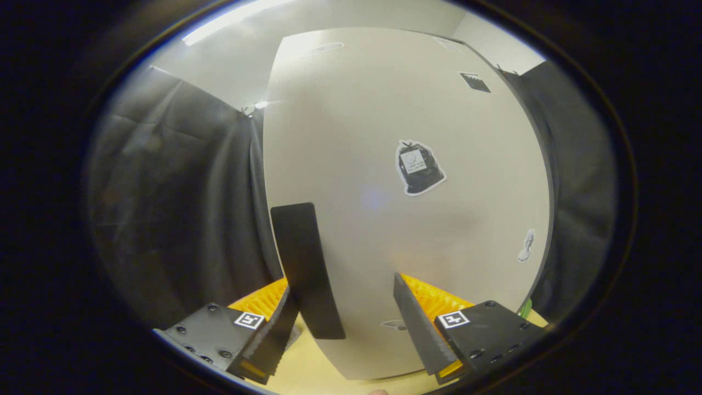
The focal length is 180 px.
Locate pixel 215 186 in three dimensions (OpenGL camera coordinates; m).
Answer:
(-0.567, 0.086, -0.563)

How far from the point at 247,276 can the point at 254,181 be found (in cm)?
48.8

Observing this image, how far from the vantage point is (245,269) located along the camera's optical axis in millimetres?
625

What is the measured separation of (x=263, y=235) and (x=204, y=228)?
0.28 metres

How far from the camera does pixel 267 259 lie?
2.326ft

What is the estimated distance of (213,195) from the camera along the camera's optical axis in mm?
551

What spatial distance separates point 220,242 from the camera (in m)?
0.55

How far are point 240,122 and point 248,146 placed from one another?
171 millimetres

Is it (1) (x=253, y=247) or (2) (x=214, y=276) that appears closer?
(2) (x=214, y=276)

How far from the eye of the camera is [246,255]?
0.65 meters

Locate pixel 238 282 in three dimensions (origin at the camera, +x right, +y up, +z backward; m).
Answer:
(-0.491, -0.374, -0.570)

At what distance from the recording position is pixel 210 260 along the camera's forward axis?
1.590 feet

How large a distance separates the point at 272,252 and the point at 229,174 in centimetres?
43.8

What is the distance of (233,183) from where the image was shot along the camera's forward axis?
64.8 cm

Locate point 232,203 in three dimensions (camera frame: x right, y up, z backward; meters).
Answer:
(-0.524, 0.004, -0.635)

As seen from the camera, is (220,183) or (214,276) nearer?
(214,276)

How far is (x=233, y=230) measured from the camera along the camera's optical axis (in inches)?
24.39

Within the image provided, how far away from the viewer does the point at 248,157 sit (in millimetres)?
735

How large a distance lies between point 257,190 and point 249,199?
0.06 meters

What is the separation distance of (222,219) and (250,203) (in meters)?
0.17
